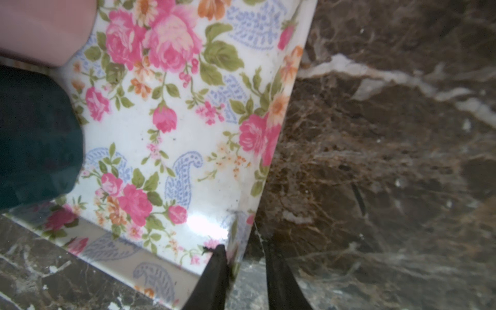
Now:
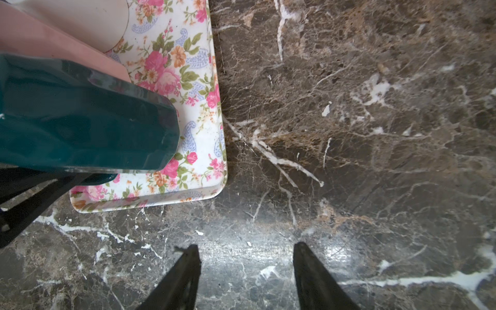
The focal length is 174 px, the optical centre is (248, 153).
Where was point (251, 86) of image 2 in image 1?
out of view
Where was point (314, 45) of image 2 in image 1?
out of view
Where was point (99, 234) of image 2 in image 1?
out of view
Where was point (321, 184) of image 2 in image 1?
out of view
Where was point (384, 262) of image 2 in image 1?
out of view
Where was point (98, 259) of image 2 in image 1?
out of view
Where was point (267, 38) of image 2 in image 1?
out of view
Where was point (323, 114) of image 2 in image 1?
out of view
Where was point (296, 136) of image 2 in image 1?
out of view
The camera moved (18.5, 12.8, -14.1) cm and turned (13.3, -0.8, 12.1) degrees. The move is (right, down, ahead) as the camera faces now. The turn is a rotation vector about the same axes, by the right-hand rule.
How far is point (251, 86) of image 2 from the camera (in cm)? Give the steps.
In image 1: out of view, so can't triangulate
Estimated depth ≈ 18.9 cm
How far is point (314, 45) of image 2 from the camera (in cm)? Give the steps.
In image 1: out of view, so can't triangulate
Estimated depth ≈ 17.7 cm
